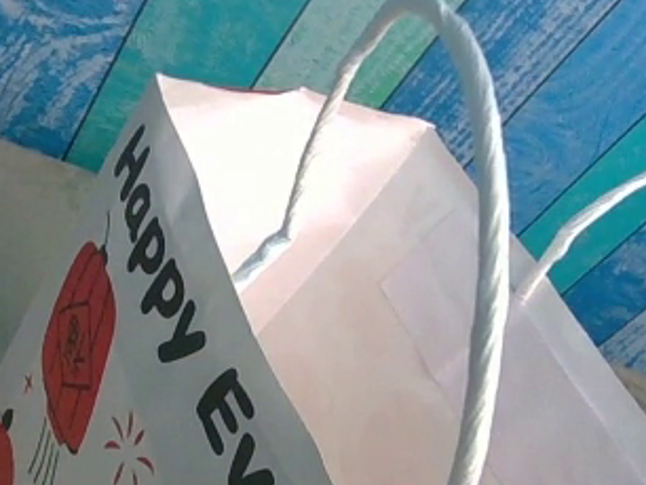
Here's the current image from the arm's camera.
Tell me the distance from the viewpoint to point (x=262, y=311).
About 33.1 centimeters from the camera.

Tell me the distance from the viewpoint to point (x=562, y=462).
About 25.2 centimeters from the camera.

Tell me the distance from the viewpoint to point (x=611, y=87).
About 64.9 centimeters from the camera.

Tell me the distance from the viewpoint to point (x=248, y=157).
About 25.3 centimeters from the camera.

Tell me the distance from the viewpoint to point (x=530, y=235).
About 74.9 centimeters from the camera.

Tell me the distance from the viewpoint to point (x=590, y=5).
About 59.8 centimeters from the camera.

